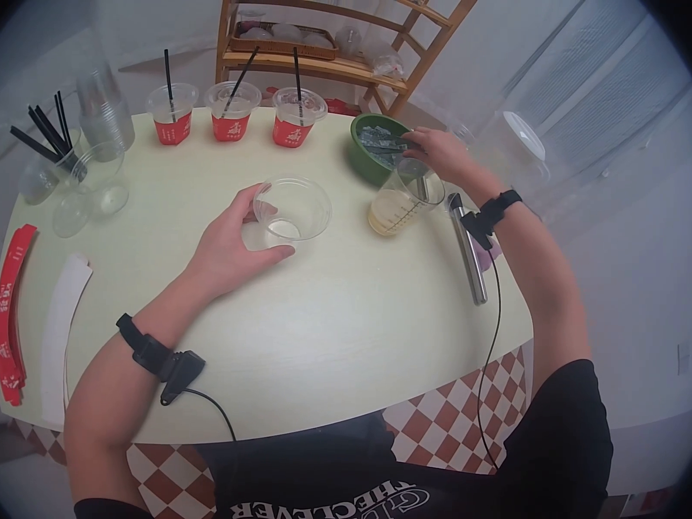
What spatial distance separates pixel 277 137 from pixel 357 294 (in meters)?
0.311

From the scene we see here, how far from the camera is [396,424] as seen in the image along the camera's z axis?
3.300 feet

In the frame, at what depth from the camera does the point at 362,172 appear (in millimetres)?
499

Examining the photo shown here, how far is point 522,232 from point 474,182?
11.4 centimetres

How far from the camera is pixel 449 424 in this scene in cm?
106.9

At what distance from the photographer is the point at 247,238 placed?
36.5cm

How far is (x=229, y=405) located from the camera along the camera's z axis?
0.271 meters

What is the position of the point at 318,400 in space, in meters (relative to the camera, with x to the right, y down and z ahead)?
(-0.035, 0.187, 0.316)

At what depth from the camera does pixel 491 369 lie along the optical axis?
125.4cm

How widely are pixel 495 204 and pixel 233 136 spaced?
450 mm

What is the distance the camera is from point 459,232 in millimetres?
524

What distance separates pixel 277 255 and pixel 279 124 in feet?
0.835

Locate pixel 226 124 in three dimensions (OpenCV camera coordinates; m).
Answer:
(-0.199, -0.233, 0.377)

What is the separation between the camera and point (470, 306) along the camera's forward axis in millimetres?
470

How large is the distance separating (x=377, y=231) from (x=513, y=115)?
1.269ft

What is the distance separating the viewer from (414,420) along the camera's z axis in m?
1.037

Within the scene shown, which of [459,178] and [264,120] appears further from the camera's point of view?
[264,120]

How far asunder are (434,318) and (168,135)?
1.842ft

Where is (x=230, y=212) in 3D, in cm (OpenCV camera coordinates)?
(-13.9, -5.8, 29.8)
